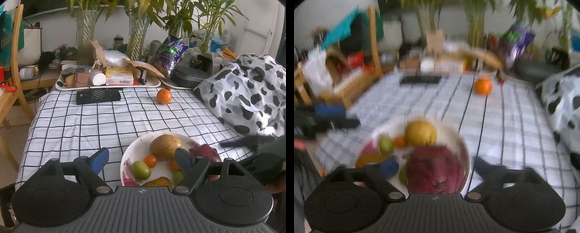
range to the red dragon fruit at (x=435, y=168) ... 0.134 m
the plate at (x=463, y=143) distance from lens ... 0.214 m
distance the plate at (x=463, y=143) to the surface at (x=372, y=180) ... 0.169 m
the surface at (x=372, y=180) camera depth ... 0.067 m
